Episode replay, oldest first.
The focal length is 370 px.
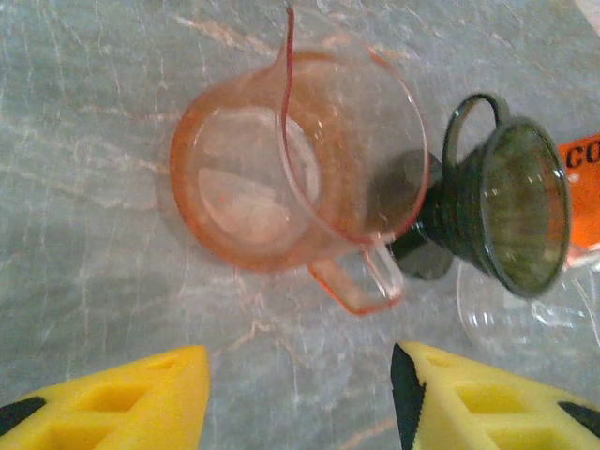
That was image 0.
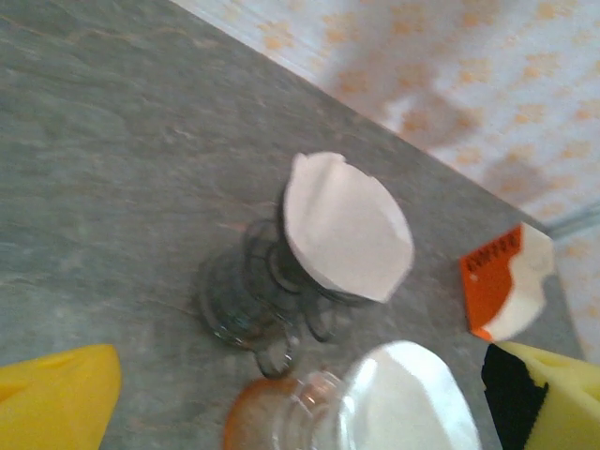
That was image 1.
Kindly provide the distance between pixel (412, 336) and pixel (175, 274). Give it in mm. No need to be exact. It's about 318 mm.
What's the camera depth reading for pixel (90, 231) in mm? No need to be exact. I'd estimate 332 mm.
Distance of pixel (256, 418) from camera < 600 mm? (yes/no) Yes
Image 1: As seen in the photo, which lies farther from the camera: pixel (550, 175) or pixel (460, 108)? The farther one is pixel (550, 175).
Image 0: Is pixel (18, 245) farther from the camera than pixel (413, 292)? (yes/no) No
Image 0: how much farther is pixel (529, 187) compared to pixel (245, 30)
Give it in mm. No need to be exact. 34 mm.
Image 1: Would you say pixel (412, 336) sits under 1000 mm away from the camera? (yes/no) Yes
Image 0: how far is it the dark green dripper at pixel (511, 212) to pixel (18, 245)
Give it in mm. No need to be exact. It's about 281 mm.
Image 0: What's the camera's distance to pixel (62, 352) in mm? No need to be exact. I'd say 155 mm.
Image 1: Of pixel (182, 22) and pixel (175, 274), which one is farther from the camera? Probably pixel (182, 22).
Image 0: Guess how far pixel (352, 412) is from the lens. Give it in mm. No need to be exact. Pixel (352, 412) sits about 239 mm away.
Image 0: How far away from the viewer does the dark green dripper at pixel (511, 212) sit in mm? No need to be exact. About 251 mm from the camera.
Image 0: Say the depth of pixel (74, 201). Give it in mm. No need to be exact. I'd estimate 160 mm.
